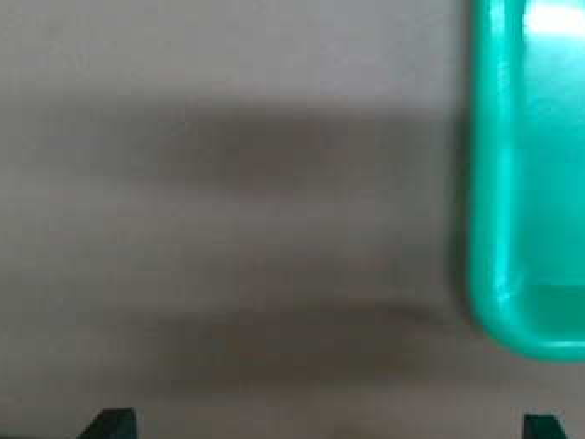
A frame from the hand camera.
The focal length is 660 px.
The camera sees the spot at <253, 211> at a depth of 25.1cm.
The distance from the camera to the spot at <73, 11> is 24.4cm.
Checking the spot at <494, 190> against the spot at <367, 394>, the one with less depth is the spot at <494, 190>.
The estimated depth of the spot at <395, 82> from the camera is 23.3cm.
